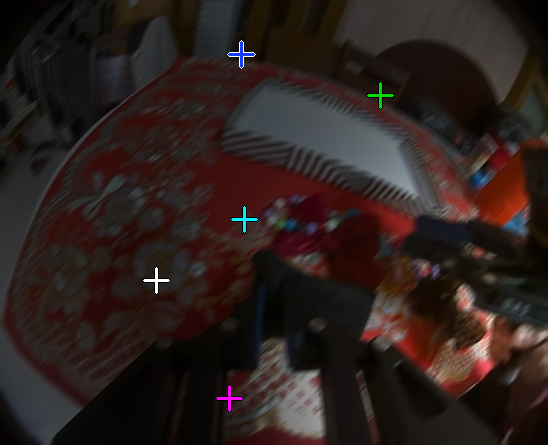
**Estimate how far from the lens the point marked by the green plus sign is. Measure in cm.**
About 82.0 centimeters

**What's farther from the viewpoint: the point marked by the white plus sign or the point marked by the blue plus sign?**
The point marked by the blue plus sign

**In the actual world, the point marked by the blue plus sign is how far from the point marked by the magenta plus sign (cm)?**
About 141.1 centimeters

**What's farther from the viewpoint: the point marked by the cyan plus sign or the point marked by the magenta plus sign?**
The point marked by the cyan plus sign

